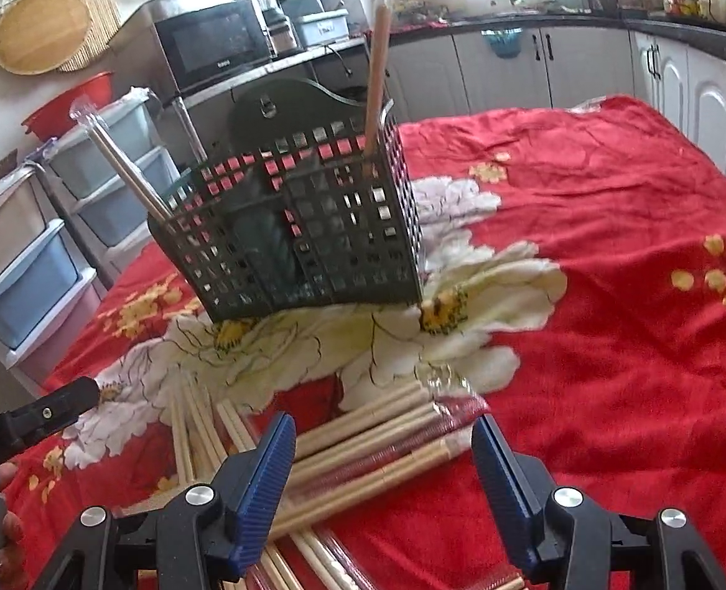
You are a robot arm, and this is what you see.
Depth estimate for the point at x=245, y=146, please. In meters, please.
~0.267 m
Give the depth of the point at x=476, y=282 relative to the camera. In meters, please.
~0.227 m
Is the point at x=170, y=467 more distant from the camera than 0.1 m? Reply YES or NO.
YES
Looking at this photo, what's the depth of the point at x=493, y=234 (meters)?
~0.276 m
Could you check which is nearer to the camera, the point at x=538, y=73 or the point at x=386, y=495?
the point at x=386, y=495
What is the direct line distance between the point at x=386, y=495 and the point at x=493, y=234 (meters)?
~0.203 m
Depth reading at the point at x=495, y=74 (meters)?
~1.488 m
